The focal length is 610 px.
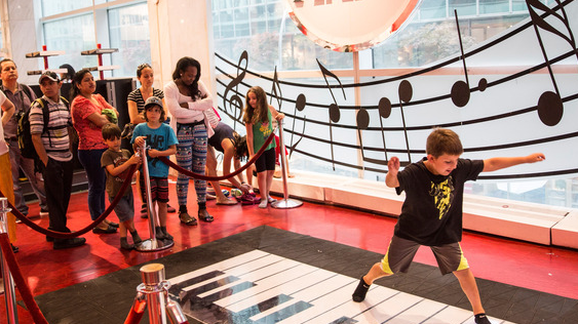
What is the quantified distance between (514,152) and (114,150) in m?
3.60

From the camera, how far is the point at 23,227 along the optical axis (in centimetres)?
676

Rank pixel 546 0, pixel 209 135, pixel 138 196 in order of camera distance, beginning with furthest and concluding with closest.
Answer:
pixel 138 196 > pixel 209 135 > pixel 546 0

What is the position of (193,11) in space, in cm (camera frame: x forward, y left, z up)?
(855, 134, 211)

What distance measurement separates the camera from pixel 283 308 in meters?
4.05

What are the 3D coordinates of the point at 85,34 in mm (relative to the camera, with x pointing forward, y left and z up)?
(12531, 4112, 2600)

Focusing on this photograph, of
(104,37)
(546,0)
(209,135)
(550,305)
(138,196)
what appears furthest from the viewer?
(104,37)

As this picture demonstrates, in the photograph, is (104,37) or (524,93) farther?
(104,37)

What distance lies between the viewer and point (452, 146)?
3238 millimetres

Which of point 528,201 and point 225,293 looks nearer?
point 225,293

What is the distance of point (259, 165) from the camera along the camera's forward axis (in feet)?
22.2

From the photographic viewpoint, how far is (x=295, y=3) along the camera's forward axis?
7.07 meters

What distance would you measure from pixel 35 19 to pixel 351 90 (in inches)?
391

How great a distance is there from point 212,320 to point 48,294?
1.44 meters

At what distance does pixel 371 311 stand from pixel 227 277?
1.31 m

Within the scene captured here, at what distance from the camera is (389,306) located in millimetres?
3923

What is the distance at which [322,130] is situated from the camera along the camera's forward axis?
729 cm

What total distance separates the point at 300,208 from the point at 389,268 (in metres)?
3.15

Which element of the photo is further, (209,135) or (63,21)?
(63,21)

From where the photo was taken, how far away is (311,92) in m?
7.31

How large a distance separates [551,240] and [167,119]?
14.7ft

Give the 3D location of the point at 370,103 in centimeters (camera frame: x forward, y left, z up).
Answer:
(659, -89, 65)

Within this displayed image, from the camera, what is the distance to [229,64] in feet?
28.1
